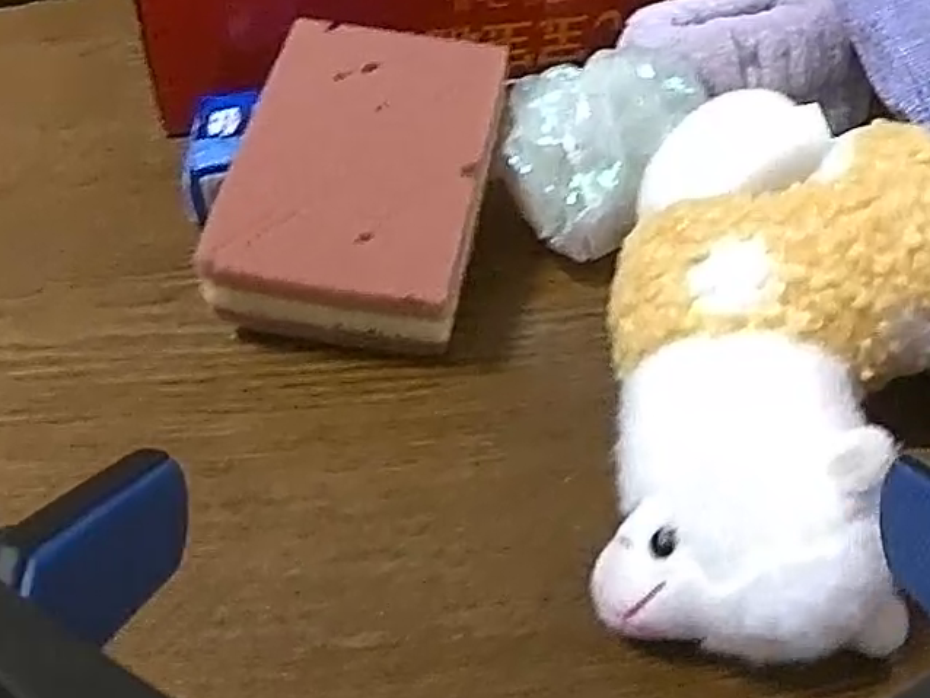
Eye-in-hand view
Claim one: the pink sponge block located at x=343, y=222 sits left of the yellow-and-white plush toy located at x=798, y=267. Claim two: the pink sponge block located at x=343, y=222 sits right of the yellow-and-white plush toy located at x=798, y=267. Which claim is true, the first claim or the second claim?
a. the first claim b. the second claim

a

Exchanging the pink sponge block located at x=343, y=222 with the yellow-and-white plush toy located at x=798, y=267, does the yellow-and-white plush toy located at x=798, y=267 travel toward the image's left or right side?
a. right b. left

b

